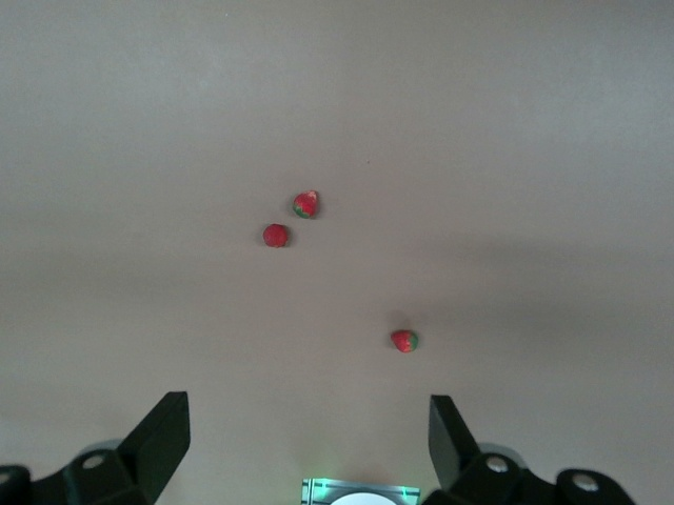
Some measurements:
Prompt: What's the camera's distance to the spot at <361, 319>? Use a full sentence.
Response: In this image, the depth of the spot at <361, 319> is roughly 59 centimeters.

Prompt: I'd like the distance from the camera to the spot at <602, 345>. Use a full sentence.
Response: Measured from the camera, the spot at <602, 345> is 59 centimeters away.

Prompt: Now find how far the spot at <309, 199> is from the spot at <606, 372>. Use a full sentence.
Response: The straight-line distance between the spot at <606, 372> and the spot at <309, 199> is 51 centimeters.

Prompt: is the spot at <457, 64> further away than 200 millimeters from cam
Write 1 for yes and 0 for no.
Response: 1

